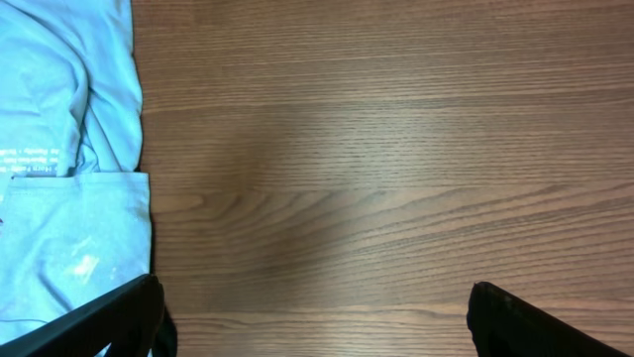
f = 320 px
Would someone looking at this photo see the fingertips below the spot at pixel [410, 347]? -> no
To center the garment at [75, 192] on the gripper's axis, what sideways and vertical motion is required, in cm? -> 22.6 centimeters left, 7.0 centimeters down
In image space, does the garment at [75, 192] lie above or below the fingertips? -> above
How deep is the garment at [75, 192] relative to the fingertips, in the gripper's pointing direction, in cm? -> 18.9 centimeters
